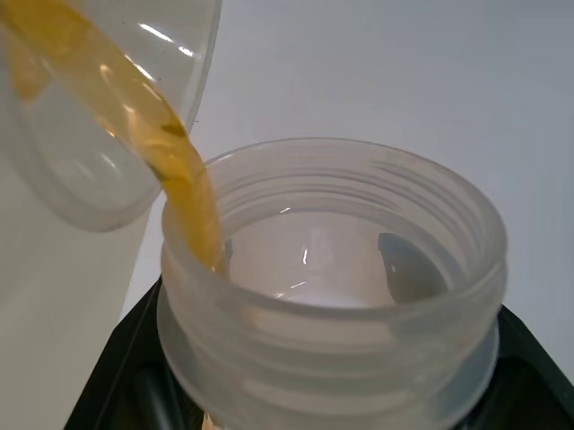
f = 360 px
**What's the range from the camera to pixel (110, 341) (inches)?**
Roughly 2.6 inches from the viewpoint.

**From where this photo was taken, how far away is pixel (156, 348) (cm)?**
It's 6.6 centimeters away.

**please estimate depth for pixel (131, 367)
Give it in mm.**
It's roughly 63 millimeters from the lens.

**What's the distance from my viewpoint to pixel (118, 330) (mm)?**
69 millimeters or so.

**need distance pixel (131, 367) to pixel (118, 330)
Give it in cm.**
Looks like 0.9 centimeters.

